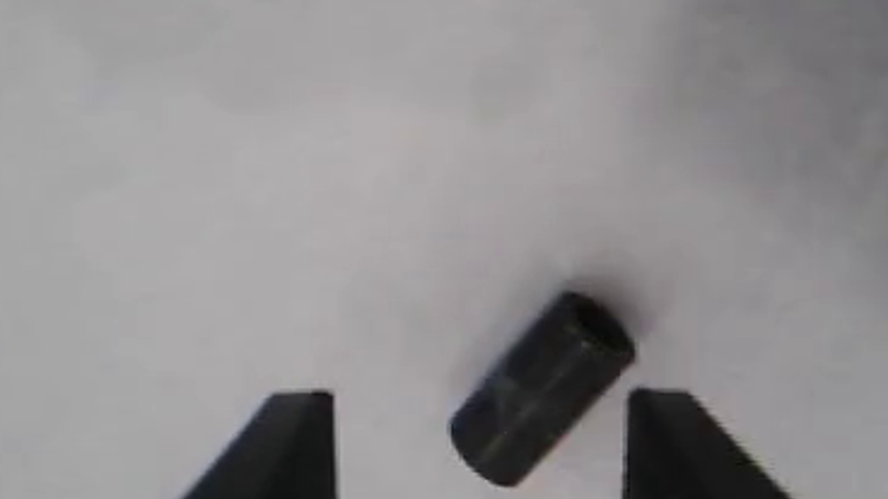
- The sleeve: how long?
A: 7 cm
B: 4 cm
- B
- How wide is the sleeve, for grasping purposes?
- 2 cm
